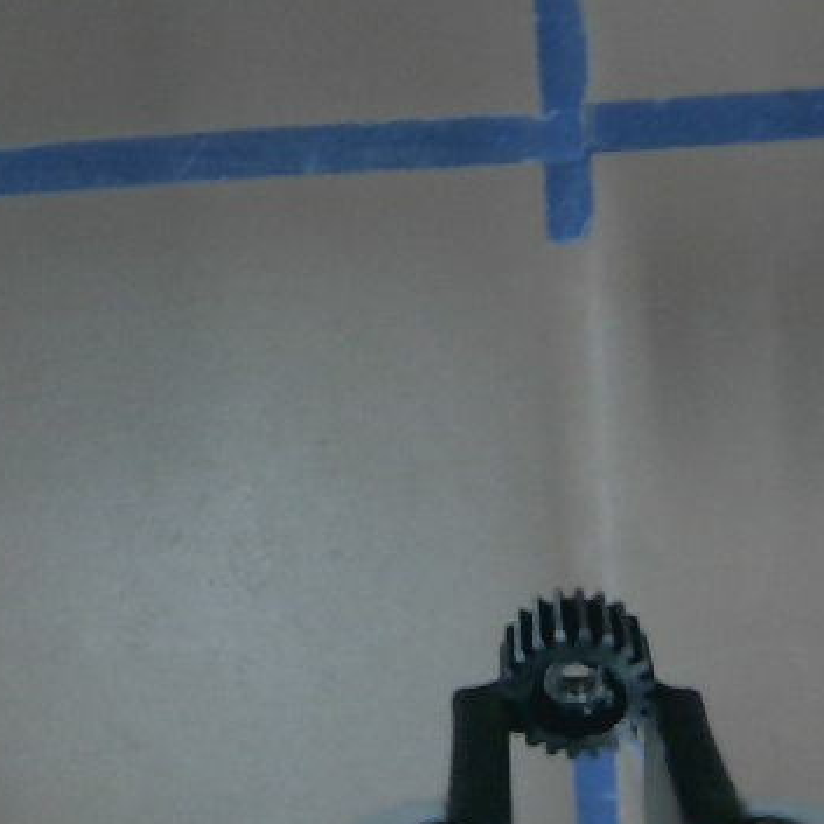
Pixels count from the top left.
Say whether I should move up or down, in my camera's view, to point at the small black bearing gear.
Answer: up
